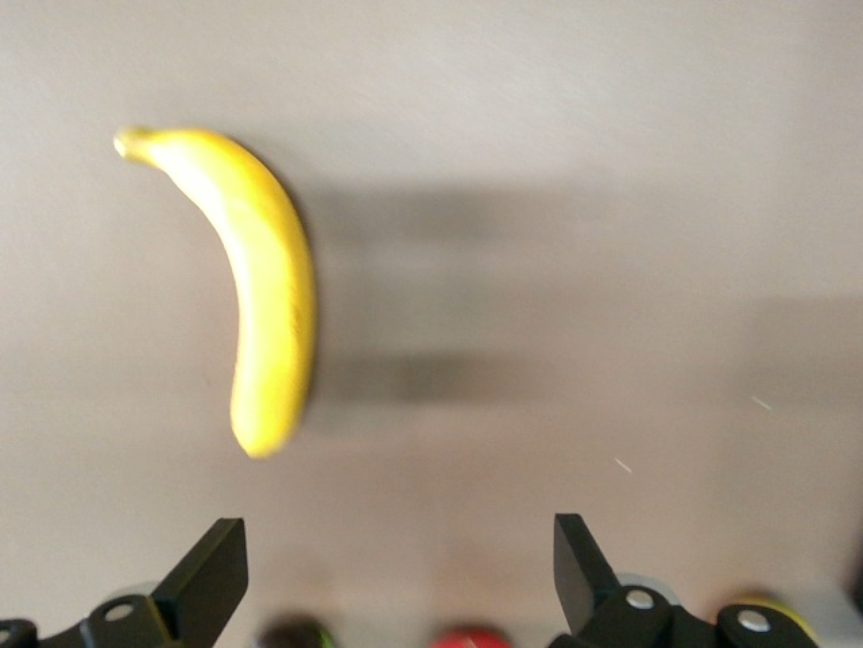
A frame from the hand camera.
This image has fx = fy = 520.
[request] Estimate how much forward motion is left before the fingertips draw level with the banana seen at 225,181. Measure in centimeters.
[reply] around 10.1 centimeters
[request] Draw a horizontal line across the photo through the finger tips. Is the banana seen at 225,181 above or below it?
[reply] above
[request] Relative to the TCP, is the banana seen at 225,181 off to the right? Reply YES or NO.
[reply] NO
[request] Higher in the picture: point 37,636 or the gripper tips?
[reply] the gripper tips
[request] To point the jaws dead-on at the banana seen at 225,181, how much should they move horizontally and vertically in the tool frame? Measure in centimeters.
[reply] 9.2 centimeters left / 12.6 centimeters up
